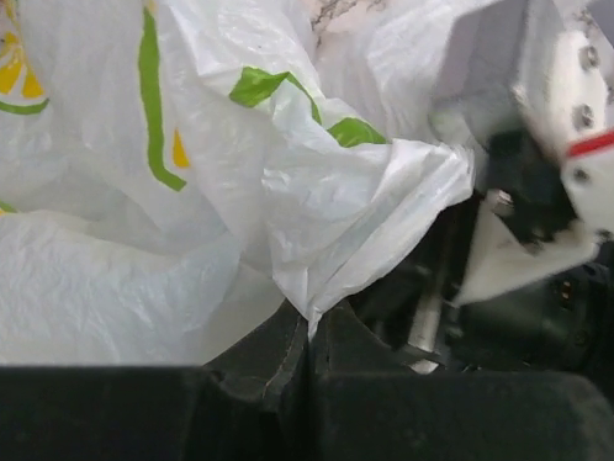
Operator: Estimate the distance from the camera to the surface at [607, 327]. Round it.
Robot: ~16 cm
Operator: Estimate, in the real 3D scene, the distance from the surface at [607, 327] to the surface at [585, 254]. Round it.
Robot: ~7 cm
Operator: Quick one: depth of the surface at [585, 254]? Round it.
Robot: ~11 cm
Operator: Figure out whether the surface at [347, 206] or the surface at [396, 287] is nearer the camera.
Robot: The surface at [347, 206]
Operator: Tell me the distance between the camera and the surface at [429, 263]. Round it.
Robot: ~14 cm
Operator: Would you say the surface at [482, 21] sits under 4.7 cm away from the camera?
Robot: No
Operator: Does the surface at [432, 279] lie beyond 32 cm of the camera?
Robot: No
